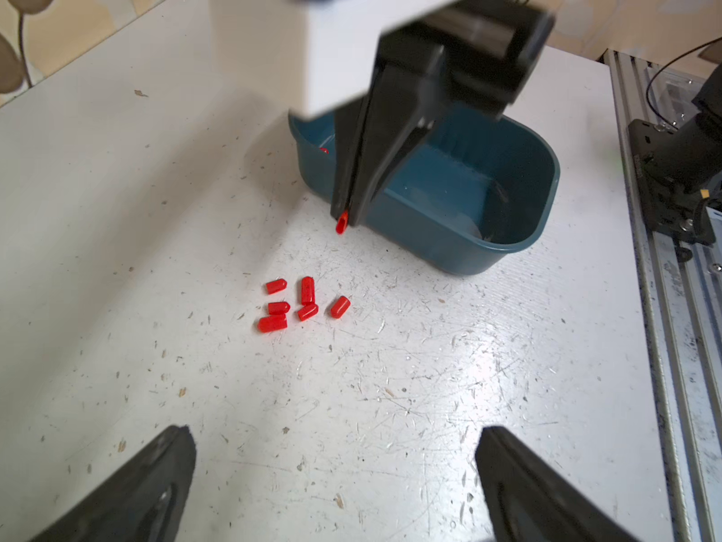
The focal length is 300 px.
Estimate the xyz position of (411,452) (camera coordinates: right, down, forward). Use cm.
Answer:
(3.6, 12.2, 22.3)

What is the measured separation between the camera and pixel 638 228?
37.4 centimetres

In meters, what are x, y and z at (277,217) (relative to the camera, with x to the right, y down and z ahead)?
(-0.084, -0.049, 0.294)

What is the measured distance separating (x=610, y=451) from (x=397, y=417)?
0.552 ft

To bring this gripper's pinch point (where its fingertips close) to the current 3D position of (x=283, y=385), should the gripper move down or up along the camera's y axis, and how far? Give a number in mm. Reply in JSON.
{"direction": "down", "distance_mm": 32}

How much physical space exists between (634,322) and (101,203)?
0.520 metres

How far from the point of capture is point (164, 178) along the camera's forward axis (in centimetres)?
29.2

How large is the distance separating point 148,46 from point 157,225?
0.287 m

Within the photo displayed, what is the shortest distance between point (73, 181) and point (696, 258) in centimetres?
65.9

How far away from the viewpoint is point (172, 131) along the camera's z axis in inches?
12.69

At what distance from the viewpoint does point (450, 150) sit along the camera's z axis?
14.36 inches

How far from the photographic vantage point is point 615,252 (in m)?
0.353

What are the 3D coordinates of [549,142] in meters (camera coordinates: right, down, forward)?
(0.251, -0.161, 0.425)

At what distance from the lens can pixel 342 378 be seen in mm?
237

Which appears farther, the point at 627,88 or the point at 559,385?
the point at 627,88

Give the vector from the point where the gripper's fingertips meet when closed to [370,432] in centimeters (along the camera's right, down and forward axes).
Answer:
(1.4, 6.0, 12.8)

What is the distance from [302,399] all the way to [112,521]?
0.562 feet

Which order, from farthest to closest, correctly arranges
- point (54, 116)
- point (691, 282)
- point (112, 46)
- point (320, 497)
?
point (112, 46)
point (691, 282)
point (54, 116)
point (320, 497)

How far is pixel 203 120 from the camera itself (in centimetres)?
33.8

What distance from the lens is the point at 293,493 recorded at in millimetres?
198

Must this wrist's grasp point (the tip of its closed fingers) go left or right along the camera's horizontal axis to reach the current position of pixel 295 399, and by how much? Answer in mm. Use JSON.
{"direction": "left", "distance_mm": 42}

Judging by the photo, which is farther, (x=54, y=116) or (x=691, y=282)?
(x=691, y=282)

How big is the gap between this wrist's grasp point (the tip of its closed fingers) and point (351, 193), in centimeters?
11.2

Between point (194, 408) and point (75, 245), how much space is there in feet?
0.578

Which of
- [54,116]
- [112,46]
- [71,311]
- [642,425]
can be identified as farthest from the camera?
[112,46]

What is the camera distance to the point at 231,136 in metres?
0.334

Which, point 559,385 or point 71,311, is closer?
point 71,311
